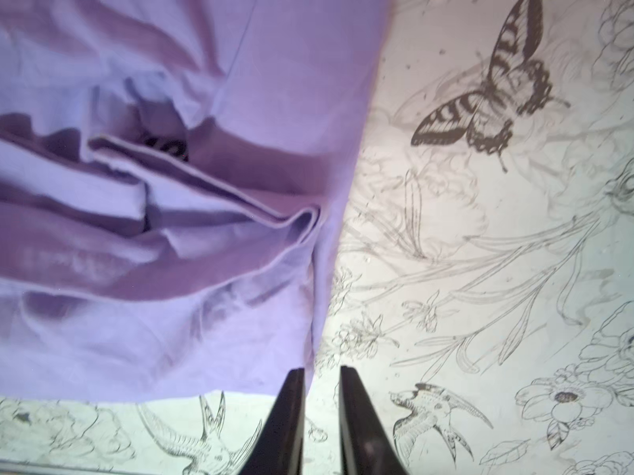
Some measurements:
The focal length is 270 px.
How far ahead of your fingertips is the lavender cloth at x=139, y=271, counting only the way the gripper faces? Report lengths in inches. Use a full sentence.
The remaining forward travel before the fingers are even with the lavender cloth at x=139, y=271 is 2.1 in.
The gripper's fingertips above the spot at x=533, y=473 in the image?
Yes.
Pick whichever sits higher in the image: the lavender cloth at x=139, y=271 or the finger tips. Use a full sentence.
In the image, the lavender cloth at x=139, y=271 appears higher than the finger tips.
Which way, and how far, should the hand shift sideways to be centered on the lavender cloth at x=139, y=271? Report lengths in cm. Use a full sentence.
Relative to the jaws, the side-to-side position of the lavender cloth at x=139, y=271 is 9.7 cm left.
